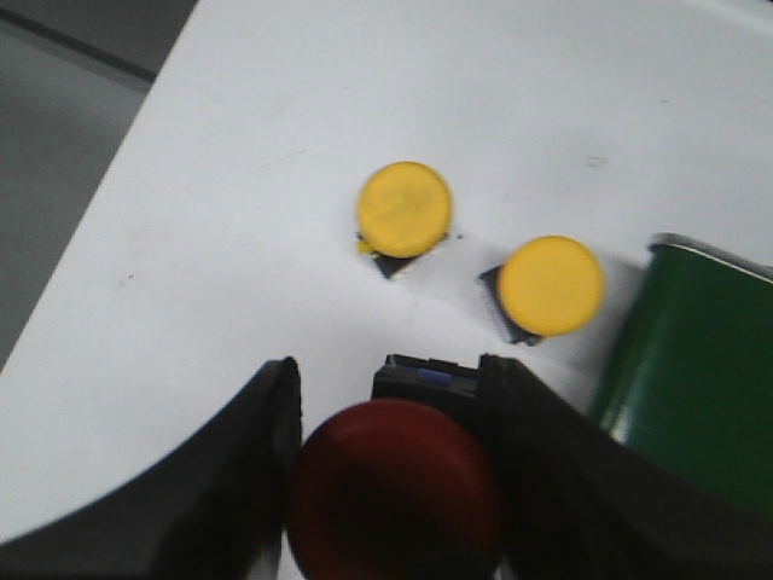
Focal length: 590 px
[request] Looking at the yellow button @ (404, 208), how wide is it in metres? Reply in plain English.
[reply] The physical width of the yellow button @ (404, 208) comes out to 0.036 metres.
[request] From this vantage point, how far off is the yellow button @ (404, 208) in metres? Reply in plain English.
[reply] The estimated depth of the yellow button @ (404, 208) from the camera is 0.231 metres.
